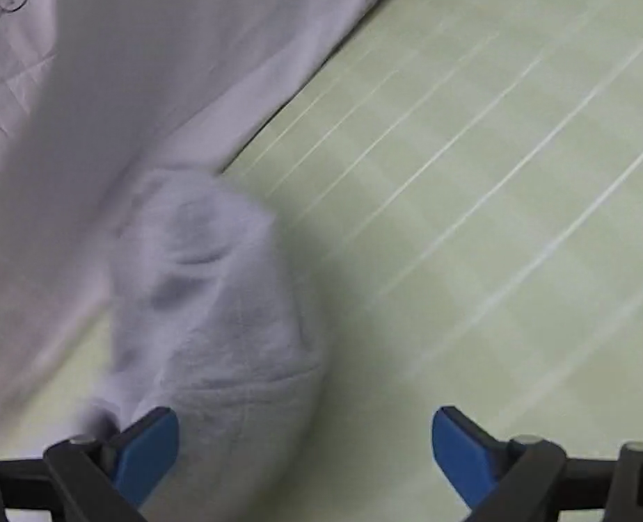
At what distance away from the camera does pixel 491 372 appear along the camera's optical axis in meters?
0.208

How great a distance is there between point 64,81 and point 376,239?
0.275m

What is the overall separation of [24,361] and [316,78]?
1.388ft

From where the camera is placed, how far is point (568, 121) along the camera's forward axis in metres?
0.238

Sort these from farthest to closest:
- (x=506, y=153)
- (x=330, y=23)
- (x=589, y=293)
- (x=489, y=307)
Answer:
(x=330, y=23)
(x=506, y=153)
(x=489, y=307)
(x=589, y=293)

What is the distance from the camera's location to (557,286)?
205 mm

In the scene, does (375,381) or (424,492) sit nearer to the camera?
(424,492)

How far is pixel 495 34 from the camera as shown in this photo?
30.0cm

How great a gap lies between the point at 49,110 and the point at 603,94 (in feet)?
1.269

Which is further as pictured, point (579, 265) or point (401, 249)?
point (401, 249)

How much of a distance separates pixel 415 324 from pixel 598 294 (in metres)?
0.089

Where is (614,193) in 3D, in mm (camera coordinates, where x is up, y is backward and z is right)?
(32, -205, 132)

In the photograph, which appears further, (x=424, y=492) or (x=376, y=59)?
(x=376, y=59)

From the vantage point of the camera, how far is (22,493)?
0.076 meters

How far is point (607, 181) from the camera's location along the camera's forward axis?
0.209 m

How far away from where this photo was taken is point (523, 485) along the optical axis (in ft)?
0.239

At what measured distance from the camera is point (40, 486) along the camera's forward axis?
0.076m

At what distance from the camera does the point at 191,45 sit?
1.273 ft

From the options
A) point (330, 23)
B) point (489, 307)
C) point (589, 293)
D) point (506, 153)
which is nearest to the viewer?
point (589, 293)

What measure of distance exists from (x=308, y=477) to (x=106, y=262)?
323 millimetres

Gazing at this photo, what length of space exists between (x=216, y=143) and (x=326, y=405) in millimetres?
266

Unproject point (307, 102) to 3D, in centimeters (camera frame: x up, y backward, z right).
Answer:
(12.7, -40.0, -1.1)

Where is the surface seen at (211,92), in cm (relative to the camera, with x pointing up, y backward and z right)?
(14.5, -42.2, -9.3)
